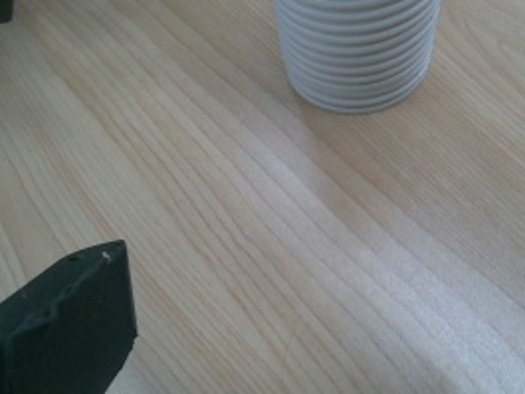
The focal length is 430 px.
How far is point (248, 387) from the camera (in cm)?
15.9
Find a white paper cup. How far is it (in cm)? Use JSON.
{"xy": [357, 36], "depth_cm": 16.3}
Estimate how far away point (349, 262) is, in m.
0.174
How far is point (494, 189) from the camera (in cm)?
17.9
